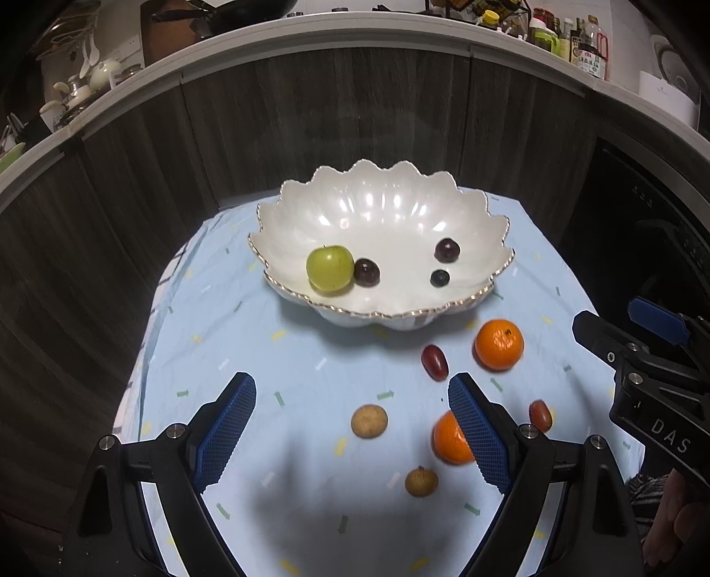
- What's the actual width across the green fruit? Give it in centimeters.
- 4.6 cm
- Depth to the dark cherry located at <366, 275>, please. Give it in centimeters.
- 27.8 cm
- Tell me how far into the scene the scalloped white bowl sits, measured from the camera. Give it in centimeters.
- 36.6 cm
